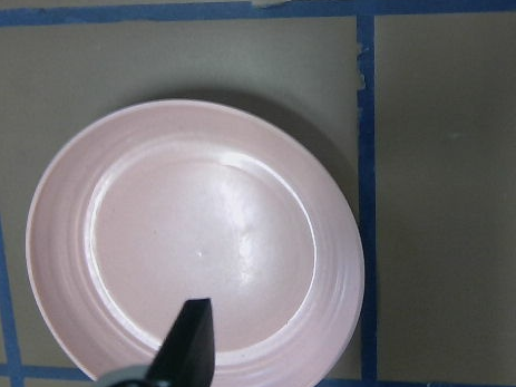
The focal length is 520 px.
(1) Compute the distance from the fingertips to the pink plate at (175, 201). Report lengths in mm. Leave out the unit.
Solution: 191
